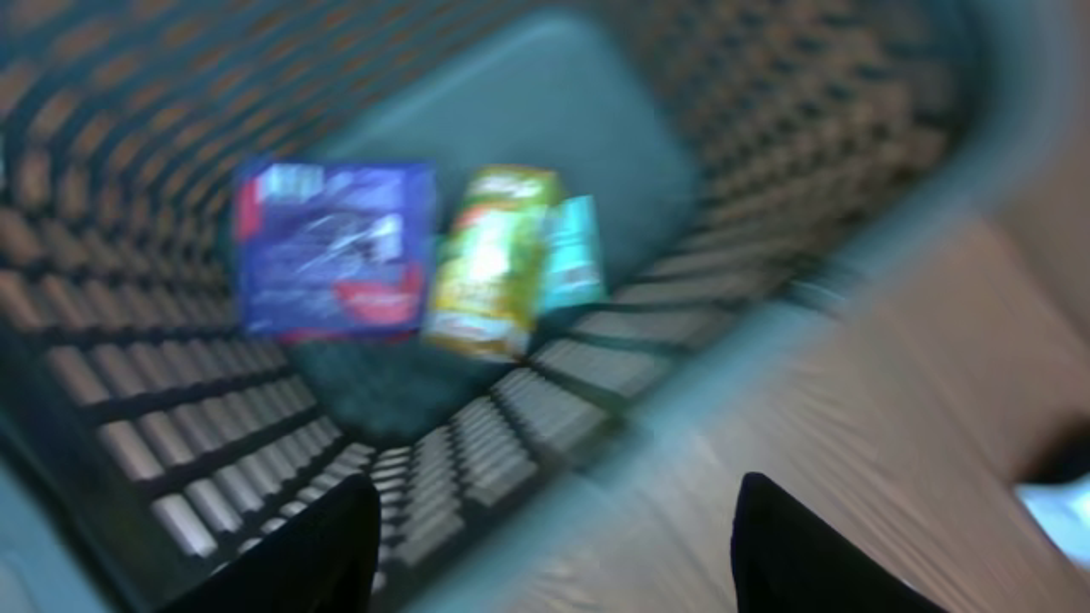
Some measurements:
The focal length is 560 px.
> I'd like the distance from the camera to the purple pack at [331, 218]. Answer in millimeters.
About 370 mm.
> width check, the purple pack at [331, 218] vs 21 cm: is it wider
Nope.
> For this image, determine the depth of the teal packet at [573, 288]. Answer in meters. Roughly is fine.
About 0.42 m.
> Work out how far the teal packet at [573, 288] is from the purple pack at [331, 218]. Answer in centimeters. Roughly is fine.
About 18 cm.
